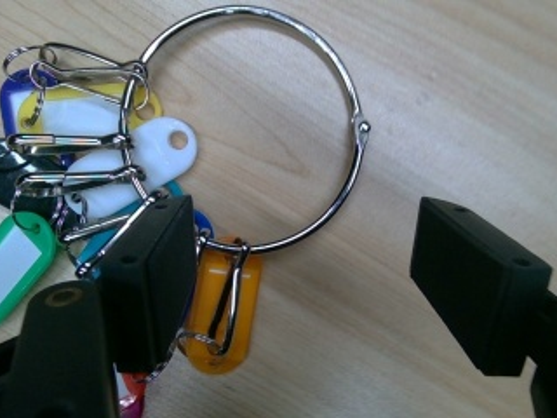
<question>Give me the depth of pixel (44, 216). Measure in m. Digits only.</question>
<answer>0.121</answer>
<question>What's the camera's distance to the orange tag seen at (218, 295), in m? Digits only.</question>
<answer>0.128</answer>
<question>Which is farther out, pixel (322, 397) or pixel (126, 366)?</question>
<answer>pixel (322, 397)</answer>
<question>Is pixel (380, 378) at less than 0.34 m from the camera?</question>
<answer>yes</answer>
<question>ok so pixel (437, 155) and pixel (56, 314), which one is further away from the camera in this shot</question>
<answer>pixel (437, 155)</answer>
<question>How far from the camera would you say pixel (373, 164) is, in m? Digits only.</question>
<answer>0.140</answer>
